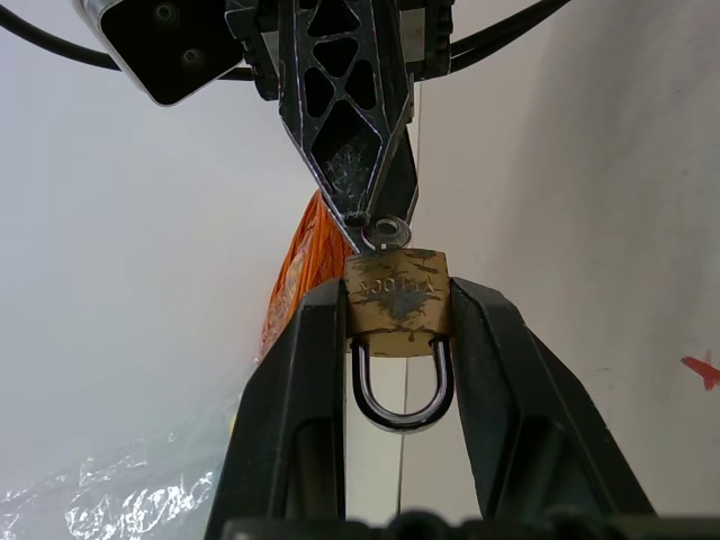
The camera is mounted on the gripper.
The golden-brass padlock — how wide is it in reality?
0.021 meters
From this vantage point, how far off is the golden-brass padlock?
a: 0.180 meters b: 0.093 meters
b
